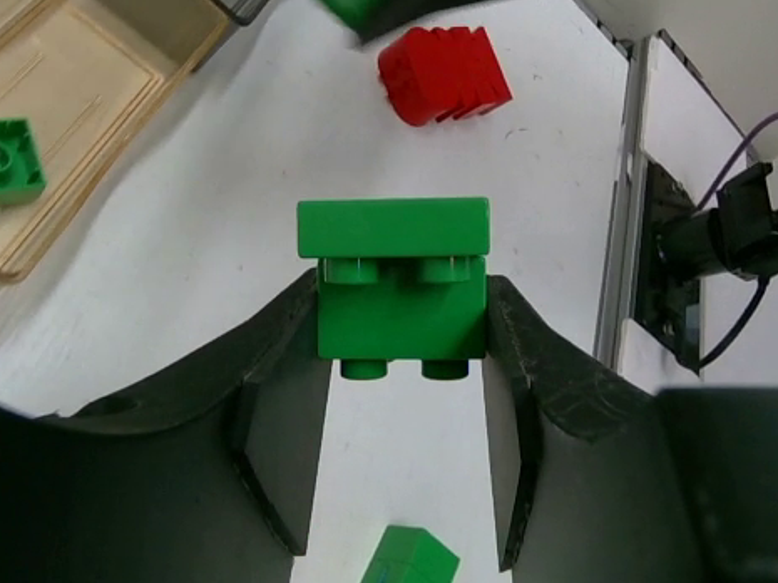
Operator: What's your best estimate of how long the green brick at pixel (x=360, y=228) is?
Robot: 3.2 cm
